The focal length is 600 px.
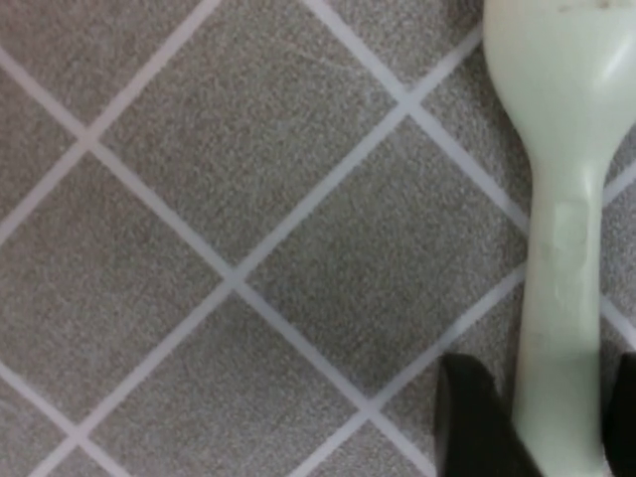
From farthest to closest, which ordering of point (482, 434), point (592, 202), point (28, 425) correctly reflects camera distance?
point (28, 425), point (592, 202), point (482, 434)

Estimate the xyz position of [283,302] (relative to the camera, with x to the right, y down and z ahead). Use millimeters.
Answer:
(-7, 12, 129)

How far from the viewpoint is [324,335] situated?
0.130m

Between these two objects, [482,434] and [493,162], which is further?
[493,162]

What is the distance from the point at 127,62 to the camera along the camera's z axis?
0.123 m

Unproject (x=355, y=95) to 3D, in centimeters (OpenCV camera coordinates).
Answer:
(0.8, -3.0, 12.1)

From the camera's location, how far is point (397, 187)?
0.124 metres

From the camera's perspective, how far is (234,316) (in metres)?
0.130

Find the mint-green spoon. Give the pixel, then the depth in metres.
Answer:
(566, 229), 0.112 metres

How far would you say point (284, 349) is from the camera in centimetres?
13.1

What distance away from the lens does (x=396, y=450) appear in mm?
133

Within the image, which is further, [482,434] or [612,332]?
[612,332]

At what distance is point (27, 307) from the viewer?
0.133 meters

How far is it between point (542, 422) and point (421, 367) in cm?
2.6

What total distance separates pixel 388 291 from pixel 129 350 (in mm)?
58

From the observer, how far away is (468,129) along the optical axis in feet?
0.397

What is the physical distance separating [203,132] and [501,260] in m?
0.067

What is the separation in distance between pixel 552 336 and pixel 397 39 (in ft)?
0.213
